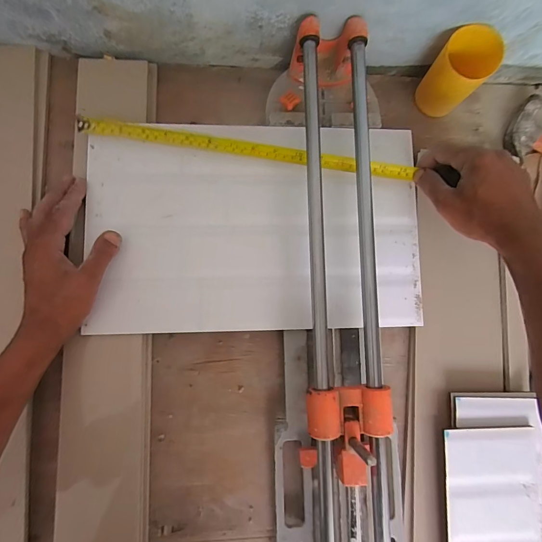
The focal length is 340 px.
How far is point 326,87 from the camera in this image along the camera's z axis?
1.473 ft

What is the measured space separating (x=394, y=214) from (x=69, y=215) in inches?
14.79

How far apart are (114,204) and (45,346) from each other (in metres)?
0.167

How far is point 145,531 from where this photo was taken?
1.283 feet

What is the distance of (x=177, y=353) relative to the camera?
418 mm

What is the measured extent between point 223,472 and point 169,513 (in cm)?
7.6

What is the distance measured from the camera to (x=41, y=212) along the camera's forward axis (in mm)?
373

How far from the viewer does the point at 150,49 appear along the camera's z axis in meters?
0.431

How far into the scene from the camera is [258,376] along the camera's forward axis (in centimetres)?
42.7

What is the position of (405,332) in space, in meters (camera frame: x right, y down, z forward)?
(0.174, 0.079, 0.444)

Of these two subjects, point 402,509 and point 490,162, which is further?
point 402,509

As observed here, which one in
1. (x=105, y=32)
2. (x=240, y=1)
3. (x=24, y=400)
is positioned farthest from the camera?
(x=105, y=32)

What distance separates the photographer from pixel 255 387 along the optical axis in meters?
0.425

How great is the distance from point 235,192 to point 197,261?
9.4cm

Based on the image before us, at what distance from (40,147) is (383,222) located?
43.5 cm

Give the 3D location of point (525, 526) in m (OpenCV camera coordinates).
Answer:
(0.299, 0.299, 0.402)

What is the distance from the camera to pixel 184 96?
1.503 feet

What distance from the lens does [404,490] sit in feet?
1.375

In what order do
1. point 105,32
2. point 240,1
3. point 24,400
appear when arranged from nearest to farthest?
point 24,400, point 240,1, point 105,32

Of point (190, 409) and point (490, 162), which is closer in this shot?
point (490, 162)

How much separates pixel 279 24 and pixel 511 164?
29.9 cm

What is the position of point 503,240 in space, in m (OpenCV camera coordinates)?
(0.225, -0.030, 0.332)

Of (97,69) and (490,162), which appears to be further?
(97,69)
